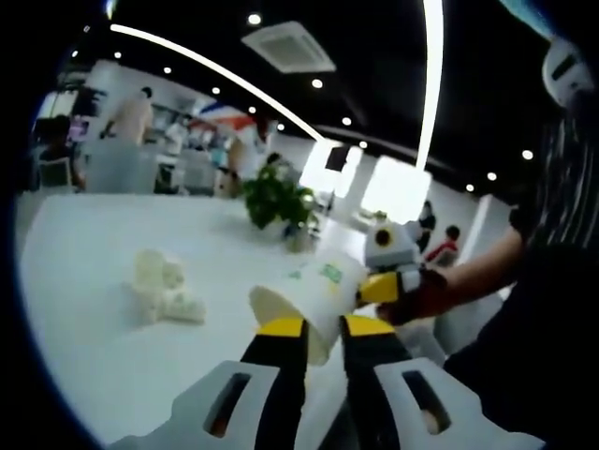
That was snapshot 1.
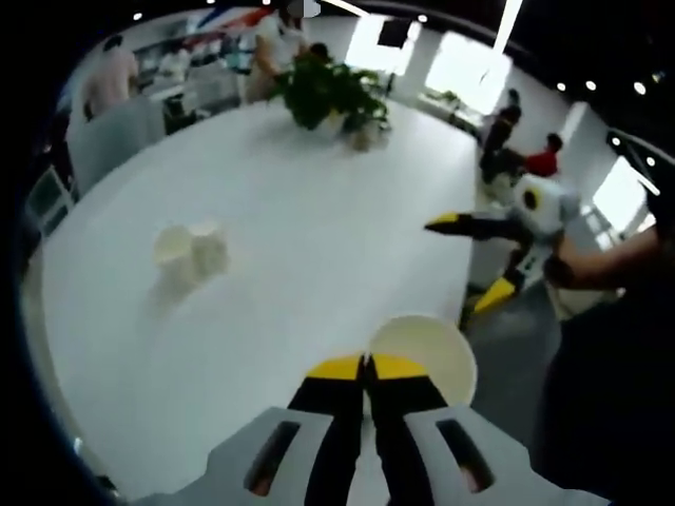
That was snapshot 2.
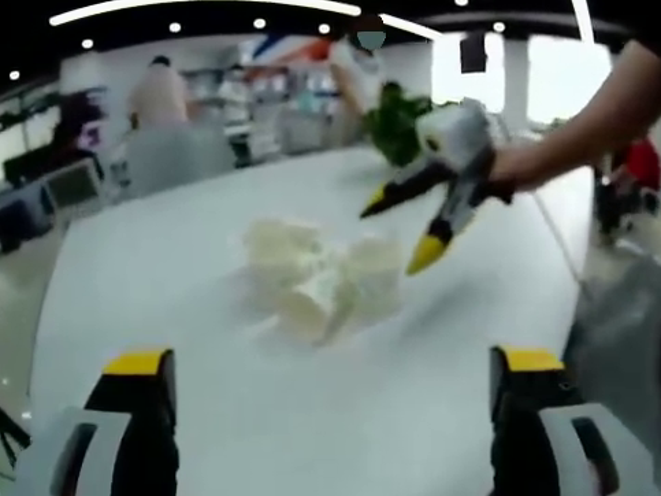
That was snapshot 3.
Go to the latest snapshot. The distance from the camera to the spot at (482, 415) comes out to 0.24 m.
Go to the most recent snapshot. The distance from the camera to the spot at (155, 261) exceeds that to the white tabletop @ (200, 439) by 0.30 m.
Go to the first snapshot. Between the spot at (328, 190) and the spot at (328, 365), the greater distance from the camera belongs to the spot at (328, 190).
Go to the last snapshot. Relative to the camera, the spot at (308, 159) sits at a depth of 1.27 m.
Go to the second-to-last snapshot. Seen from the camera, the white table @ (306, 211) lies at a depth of 0.45 m.
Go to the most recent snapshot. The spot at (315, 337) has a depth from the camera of 0.36 m.
